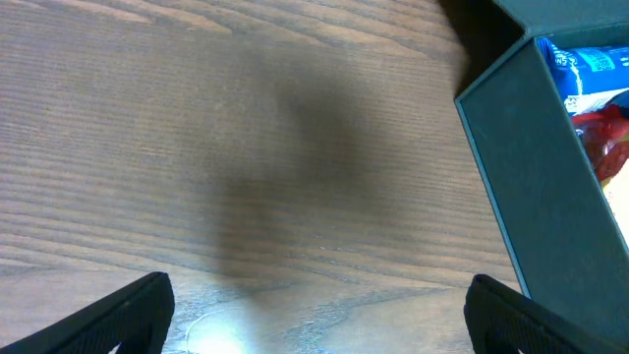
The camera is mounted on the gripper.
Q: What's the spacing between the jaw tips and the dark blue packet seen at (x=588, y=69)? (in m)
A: 0.215 m
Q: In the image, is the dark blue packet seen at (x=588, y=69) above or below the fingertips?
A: above
